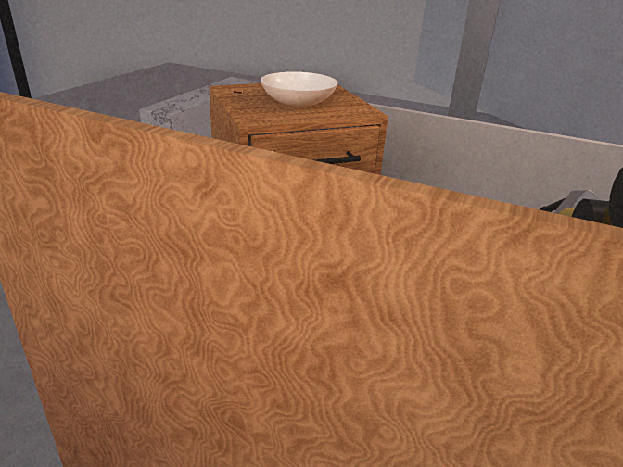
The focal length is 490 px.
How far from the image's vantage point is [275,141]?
895mm

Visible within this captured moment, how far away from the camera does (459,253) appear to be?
431 mm

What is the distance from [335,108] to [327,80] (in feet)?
0.298

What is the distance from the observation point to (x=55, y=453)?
1.605m

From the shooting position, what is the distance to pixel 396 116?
1.503 meters

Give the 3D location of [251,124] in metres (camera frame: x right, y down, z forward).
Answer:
(-0.108, -0.196, 0.887)

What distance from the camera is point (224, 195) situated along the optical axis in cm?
51.6

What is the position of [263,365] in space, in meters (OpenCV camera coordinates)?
(-0.060, 0.164, 0.613)

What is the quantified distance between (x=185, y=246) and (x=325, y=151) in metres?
0.440

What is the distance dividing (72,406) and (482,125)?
1.224 metres

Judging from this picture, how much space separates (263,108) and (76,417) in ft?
2.246

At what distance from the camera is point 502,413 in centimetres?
48.9

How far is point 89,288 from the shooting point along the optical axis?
2.309 ft

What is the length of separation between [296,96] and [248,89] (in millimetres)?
191

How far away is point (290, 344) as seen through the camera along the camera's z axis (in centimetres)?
57.5

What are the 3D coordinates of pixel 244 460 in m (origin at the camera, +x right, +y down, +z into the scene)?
(-0.100, 0.335, 0.731)

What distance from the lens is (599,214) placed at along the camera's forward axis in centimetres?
67.3
